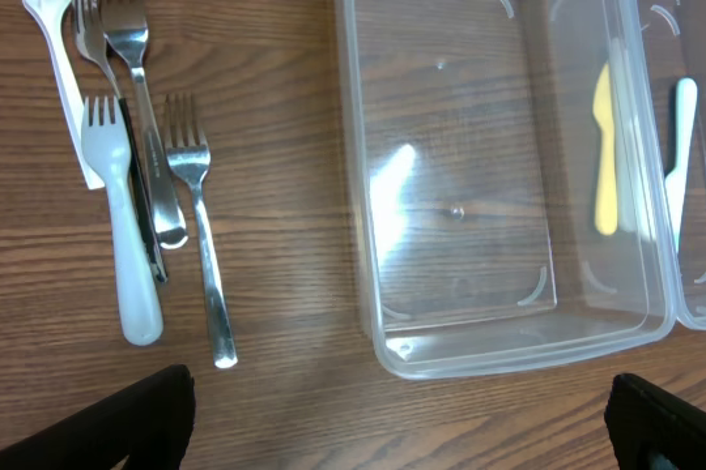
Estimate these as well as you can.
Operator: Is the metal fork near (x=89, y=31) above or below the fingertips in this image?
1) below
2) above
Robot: 2
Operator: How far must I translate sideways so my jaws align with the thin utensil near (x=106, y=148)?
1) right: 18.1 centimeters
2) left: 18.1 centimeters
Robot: 2
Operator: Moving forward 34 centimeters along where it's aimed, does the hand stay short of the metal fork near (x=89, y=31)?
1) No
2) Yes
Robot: 1
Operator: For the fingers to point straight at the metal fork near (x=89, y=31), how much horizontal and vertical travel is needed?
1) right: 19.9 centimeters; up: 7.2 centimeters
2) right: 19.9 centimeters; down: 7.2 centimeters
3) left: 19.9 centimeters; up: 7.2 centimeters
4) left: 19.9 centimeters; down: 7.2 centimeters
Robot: 3
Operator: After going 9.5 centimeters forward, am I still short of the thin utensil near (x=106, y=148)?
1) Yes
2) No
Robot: 1
